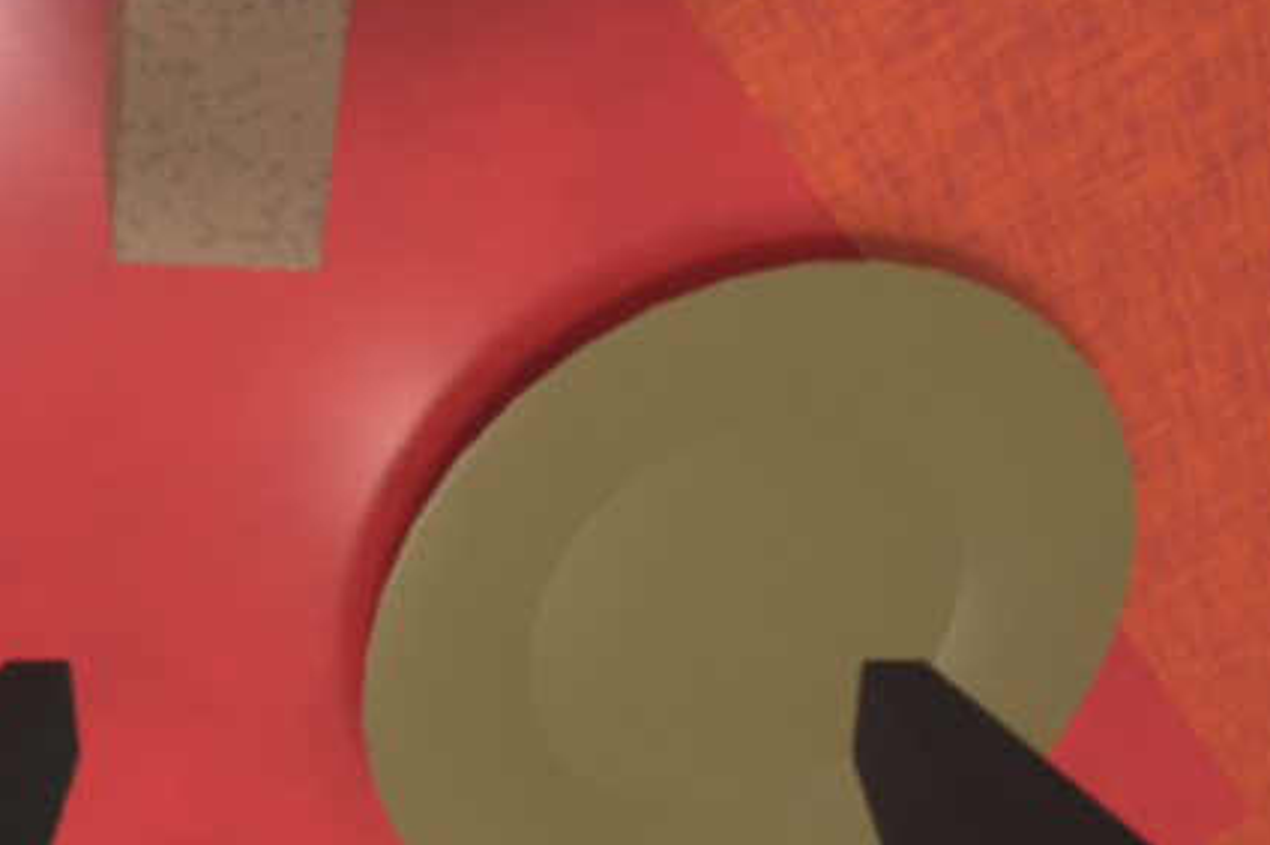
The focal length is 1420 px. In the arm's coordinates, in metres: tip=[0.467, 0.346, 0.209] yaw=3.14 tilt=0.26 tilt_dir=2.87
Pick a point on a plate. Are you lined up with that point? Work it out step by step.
Plate: at (738, 591)
Spot straight below the gripper: (290, 268)
Gap right in the picture ≈ 0.143 m
Gap up in the picture ≈ -0.150 m
Picture right, in the arm's axes = (cos(yaw), sin(yaw)) = (cos(3.14), sin(3.14)) = (-1.000, 0.002)
Picture up, in the arm's axes = (-sin(yaw), cos(yaw)) = (-0.002, -1.000)
Move = gap right × picture right + gap up × picture up = 0.143 × (-1.000, 0.002) + (-0.150) × (-0.002, -1.000) = (-0.143, 0.150) m
Target = tip + move = (0.467, 0.346) + (-0.143, 0.150) = (0.324, 0.496) m
Distance to move = √((-0.143)² + 0.150²) = 0.207 m
Lined up (within 0.02 m)? 0.207 ≥ 0.02, so no
